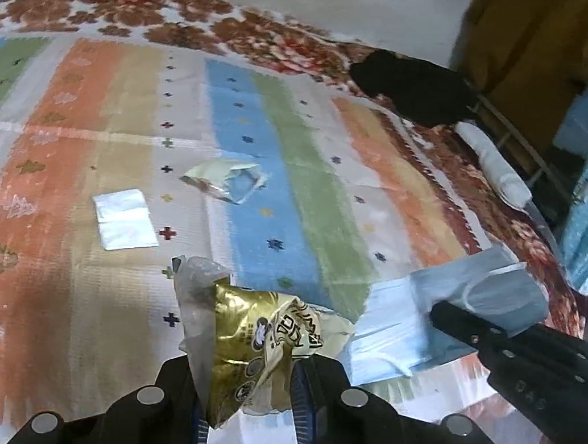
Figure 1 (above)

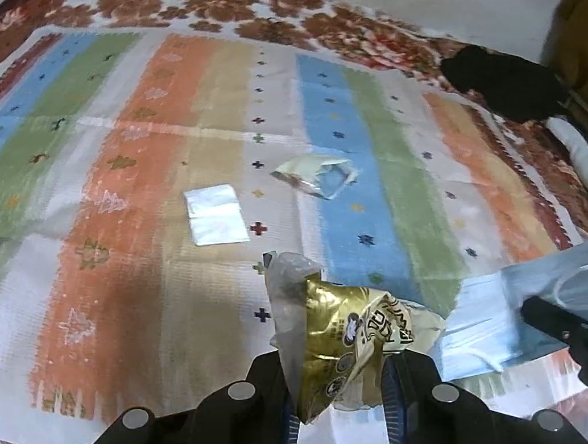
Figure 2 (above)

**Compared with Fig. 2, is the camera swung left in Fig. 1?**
no

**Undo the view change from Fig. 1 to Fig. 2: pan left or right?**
right

